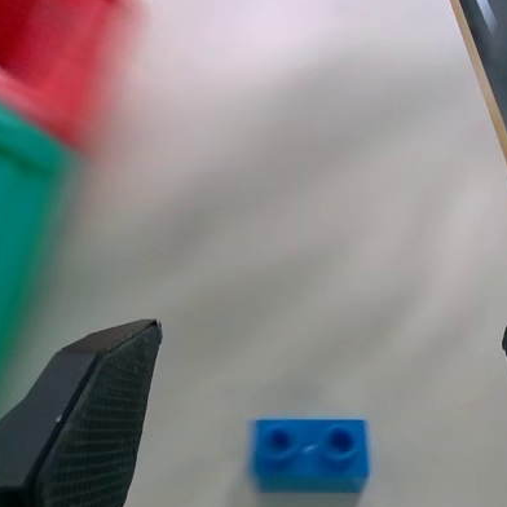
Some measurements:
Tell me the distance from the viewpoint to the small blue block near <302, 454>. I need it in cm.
14.7
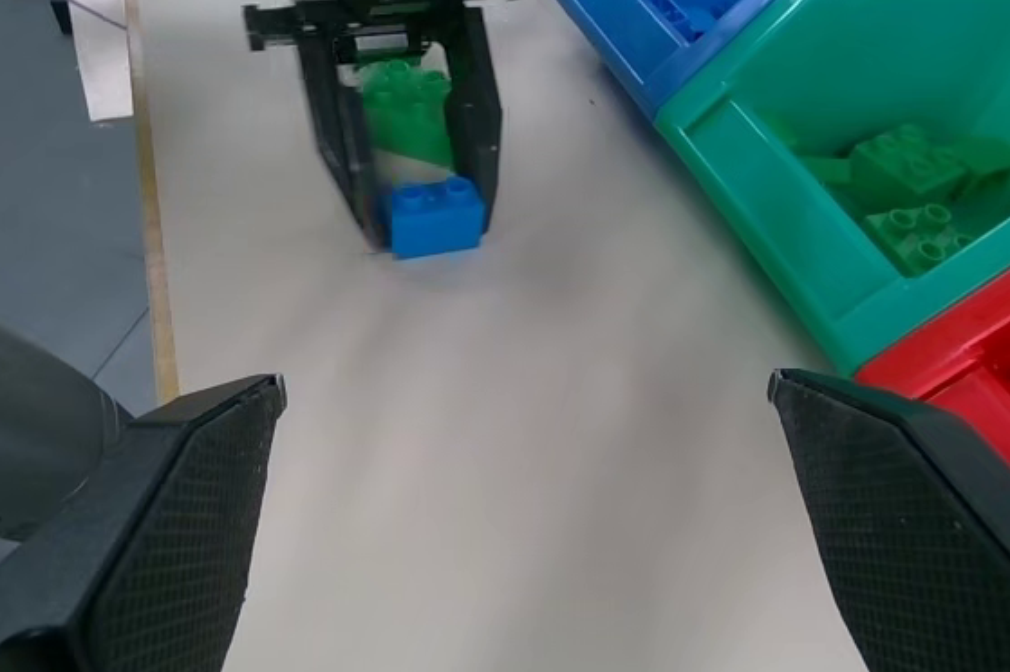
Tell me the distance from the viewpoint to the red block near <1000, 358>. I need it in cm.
19.1
